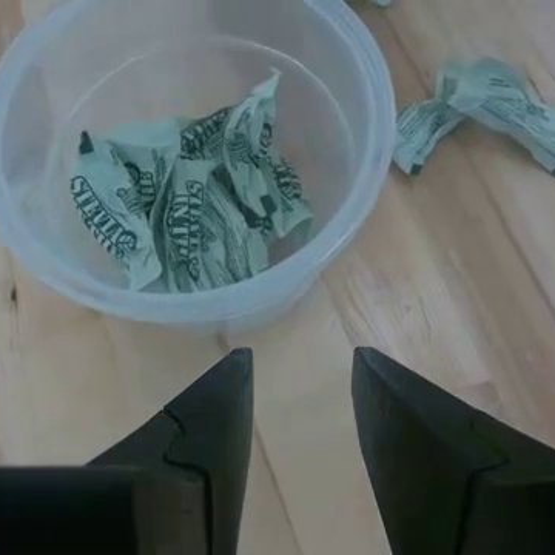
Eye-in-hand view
Exercise: find the lateral displacement from the fingertips to the cup @ (224, 306). Round it.

left: 2 cm

What forward distance along the tool axis separates the fingertips from the cup @ (224, 306)? Round it.

1 cm

To aim at the cup @ (224, 306), must I shift up or down in what my camera sees?

up

